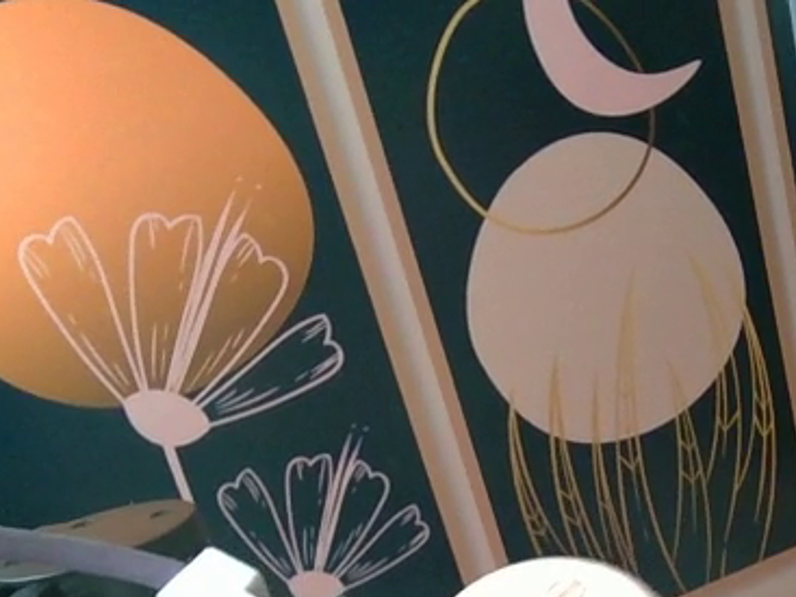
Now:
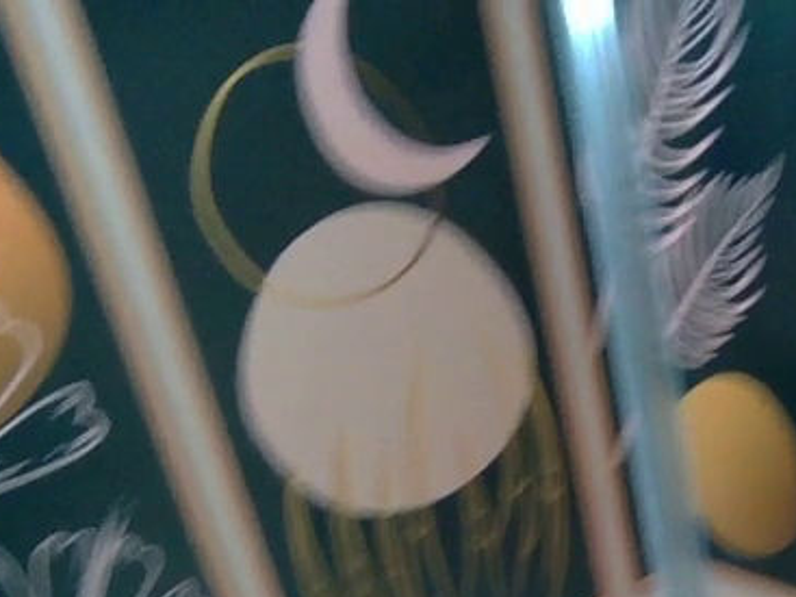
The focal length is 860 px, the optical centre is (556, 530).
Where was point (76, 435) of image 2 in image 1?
[316, 364]
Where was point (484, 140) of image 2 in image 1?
[696, 64]
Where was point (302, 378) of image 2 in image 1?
[518, 310]
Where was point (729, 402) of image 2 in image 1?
out of view
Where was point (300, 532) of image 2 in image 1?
[515, 462]
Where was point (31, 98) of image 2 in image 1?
[283, 50]
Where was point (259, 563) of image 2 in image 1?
[476, 490]
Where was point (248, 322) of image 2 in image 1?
[469, 255]
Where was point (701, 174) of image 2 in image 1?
out of view
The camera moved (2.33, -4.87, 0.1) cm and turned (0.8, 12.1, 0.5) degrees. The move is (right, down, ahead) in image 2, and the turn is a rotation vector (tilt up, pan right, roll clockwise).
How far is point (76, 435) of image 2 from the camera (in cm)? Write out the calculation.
Match in image 1: (316, 364)
Lens distortion: small
With the camera's turn undone = (316, 364) rotated by (-0.8, -12.1, -0.5) degrees = (104, 366)
Parallax in y = 366 - 435 = -69 px
Pixels from centre = 366 - 530 = -164 px
Depth = (focal length × move down - pixels from centre × move ahead) / parallax = (860 × (-4.87) - (-164) × 0.1) / (-69) = (-4188.2 - (-16.4)) / (-69) = -4171.8 / (-69) = 60.5 cm
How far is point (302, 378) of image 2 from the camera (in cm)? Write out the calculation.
Match in image 1: (518, 310)
Lens distortion: small
With the camera's turn undone = (518, 310) rotated by (-0.8, -12.1, -0.5) degrees = (330, 317)
Parallax in y = 317 - 378 = -61 px
Pixels from centre = 317 - 530 = -213 px
Depth = (focal length × move down - pixels from centre × move ahead) / parallax = (860 × (-4.87) - (-213) × 0.1) / (-61) = (-4188.2 - (-21.3)) / (-61) = -4166.9 / (-61) = 68.3 cm
